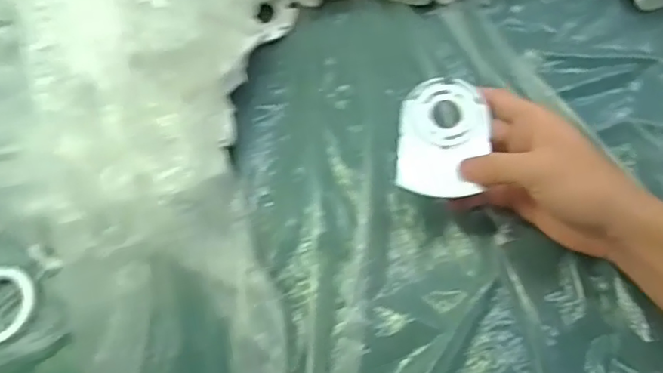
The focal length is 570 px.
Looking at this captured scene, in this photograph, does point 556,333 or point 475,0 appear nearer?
point 556,333

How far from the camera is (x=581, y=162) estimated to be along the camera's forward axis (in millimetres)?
311

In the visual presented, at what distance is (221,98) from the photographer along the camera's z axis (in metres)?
0.438

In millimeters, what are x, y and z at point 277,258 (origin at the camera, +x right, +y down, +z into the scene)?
(-33, 48, 412)

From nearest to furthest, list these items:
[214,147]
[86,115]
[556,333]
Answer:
[556,333] → [86,115] → [214,147]

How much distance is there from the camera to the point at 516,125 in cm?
35.2

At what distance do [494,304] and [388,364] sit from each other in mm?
78

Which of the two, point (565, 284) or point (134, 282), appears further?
point (134, 282)

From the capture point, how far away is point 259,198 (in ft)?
1.453

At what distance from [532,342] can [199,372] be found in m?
0.205

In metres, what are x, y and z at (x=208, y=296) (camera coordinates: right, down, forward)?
(-0.074, 0.068, 0.393)

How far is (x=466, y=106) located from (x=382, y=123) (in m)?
0.077

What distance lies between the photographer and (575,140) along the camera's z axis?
31.4 centimetres

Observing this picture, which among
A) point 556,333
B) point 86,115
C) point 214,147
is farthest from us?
point 214,147

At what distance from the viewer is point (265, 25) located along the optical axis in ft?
1.563

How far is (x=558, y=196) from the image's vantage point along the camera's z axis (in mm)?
312

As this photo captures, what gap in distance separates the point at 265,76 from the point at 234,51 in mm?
33

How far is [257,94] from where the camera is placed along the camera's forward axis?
1.533 feet

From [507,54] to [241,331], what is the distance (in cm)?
27.1

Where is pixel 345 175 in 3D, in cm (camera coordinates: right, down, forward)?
(1.3, -0.9, 42.6)

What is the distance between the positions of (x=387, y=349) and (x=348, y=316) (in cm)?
3.3

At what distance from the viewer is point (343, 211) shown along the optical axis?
1.358 ft

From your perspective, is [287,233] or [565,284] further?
[287,233]
